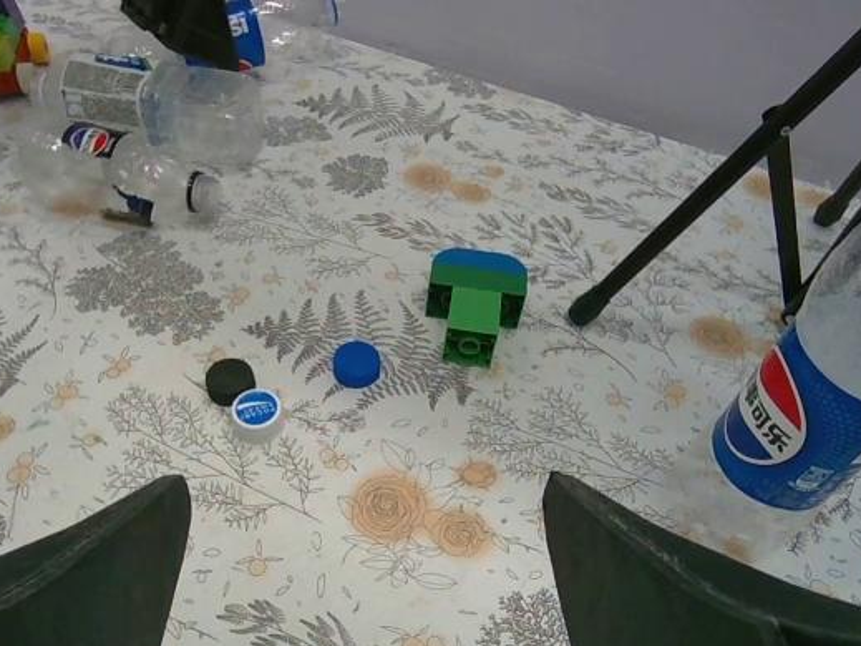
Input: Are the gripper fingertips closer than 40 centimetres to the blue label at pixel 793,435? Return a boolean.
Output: True
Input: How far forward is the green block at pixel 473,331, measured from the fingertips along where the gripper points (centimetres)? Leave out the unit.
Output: 21.1
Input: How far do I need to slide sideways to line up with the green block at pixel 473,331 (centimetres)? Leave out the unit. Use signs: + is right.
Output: +6.2
